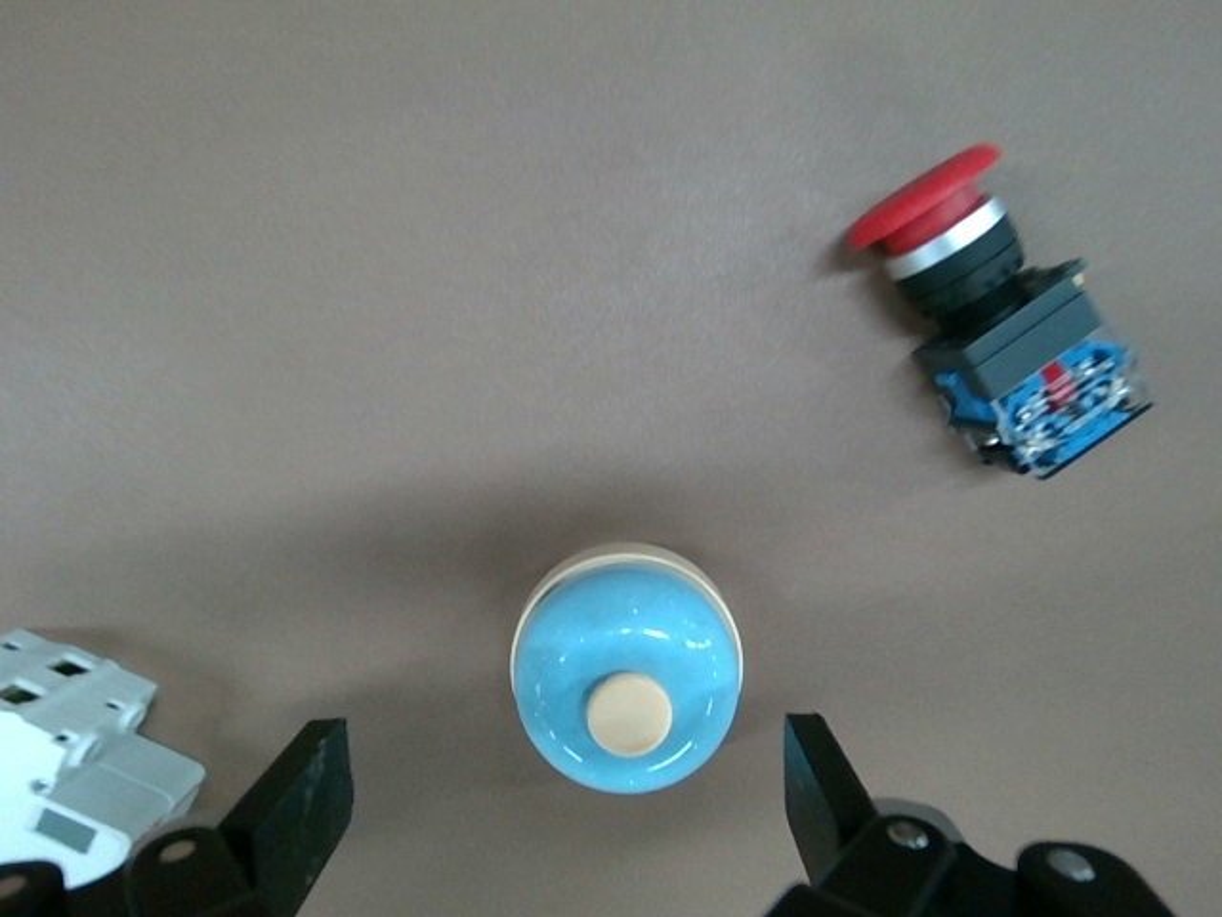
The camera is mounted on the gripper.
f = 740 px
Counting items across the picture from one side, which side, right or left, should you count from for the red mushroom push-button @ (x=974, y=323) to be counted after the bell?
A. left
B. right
A
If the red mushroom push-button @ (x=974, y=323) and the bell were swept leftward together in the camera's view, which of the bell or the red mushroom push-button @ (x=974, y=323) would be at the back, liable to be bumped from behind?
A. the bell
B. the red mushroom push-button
B
